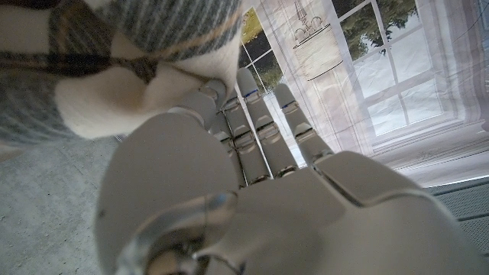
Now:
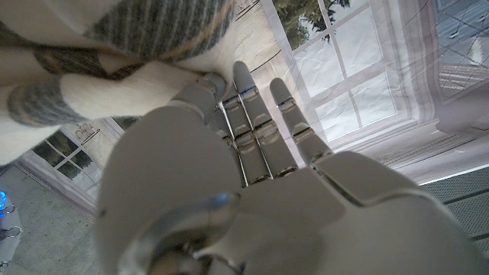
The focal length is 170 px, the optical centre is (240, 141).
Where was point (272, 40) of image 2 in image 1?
[337, 53]
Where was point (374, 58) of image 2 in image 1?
[424, 67]
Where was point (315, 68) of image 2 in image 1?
[370, 75]
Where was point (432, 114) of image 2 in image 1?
[478, 116]
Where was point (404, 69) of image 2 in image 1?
[452, 76]
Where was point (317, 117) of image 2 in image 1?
[368, 114]
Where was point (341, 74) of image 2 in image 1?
[393, 80]
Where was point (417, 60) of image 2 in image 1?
[464, 69]
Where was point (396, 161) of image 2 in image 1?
[441, 156]
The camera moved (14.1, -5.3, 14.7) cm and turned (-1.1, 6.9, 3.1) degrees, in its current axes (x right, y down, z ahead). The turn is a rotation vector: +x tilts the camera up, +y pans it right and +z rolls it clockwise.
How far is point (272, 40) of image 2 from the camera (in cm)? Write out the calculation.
Same point in image 1: (337, 53)
Lens distortion: small, but non-square pixels can throw off triangulation
Depth ≈ 39.8 cm
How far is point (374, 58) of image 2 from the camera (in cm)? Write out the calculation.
Same point in image 1: (424, 67)
Lens distortion: small, but non-square pixels can throw off triangulation
Depth ≈ 39.4 cm
